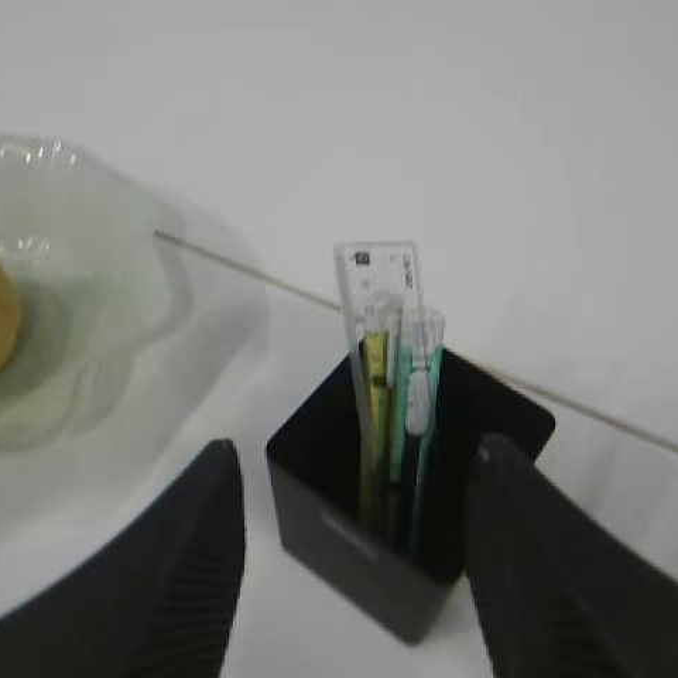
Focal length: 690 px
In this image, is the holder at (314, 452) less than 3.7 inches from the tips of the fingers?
no
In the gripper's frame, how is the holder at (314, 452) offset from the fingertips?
left by 0.5 inches, down by 3.3 inches, forward by 4.6 inches
